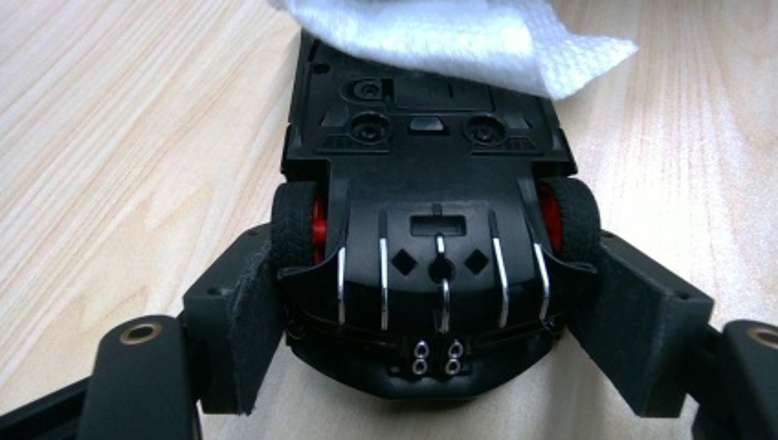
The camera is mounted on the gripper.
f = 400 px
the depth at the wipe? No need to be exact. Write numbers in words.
Four inches.
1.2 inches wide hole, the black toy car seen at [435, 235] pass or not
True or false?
False.
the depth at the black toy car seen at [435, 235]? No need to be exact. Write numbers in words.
Three inches.
